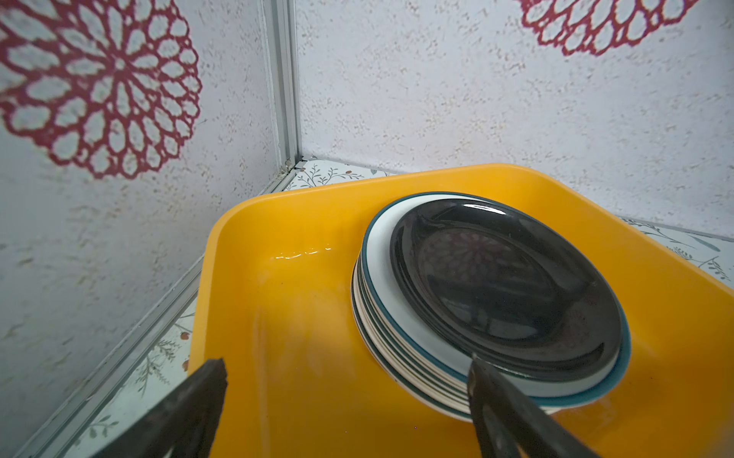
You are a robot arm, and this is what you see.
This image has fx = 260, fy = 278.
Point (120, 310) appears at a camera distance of 250 mm.
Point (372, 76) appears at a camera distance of 390 mm.
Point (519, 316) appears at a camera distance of 174 mm.
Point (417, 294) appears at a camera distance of 177 mm.
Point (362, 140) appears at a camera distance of 452 mm.
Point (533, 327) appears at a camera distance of 168 mm.
